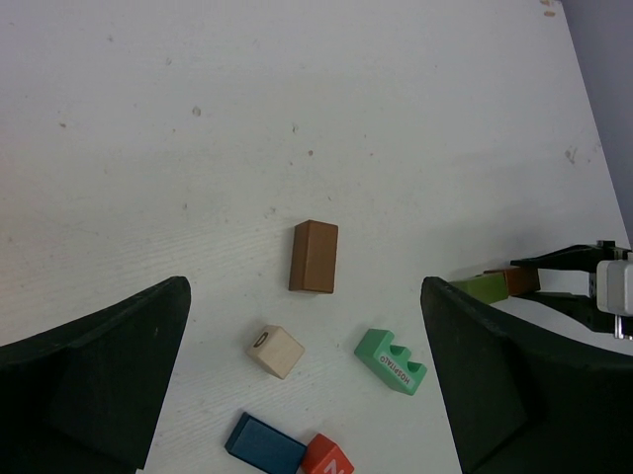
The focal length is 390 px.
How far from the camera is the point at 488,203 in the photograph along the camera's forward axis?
47.9 centimetres

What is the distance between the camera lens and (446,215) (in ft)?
1.455

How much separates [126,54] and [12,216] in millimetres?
152

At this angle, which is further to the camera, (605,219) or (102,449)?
(605,219)

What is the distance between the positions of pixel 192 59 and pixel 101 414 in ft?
1.050

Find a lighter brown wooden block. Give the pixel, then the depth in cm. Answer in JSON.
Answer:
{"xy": [315, 257], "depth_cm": 32.9}

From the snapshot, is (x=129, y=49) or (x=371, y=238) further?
(x=371, y=238)

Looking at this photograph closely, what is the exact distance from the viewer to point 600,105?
24.89 inches

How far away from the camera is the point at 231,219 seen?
1.078ft

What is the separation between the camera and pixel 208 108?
1.093ft

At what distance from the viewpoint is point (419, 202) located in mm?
427

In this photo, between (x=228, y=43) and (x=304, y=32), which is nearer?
(x=228, y=43)

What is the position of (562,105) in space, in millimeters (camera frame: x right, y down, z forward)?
(369, -208, 588)

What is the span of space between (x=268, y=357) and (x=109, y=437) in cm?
20.8

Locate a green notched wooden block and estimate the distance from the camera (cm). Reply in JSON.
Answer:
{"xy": [391, 360], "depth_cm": 34.6}

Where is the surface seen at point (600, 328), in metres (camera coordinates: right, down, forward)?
(0.258, 0.082, 0.353)

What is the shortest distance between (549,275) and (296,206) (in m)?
0.381

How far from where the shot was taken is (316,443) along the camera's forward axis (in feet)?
1.055

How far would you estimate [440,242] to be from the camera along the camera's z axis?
0.434m

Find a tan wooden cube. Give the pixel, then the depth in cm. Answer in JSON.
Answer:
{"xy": [275, 350], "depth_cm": 30.1}
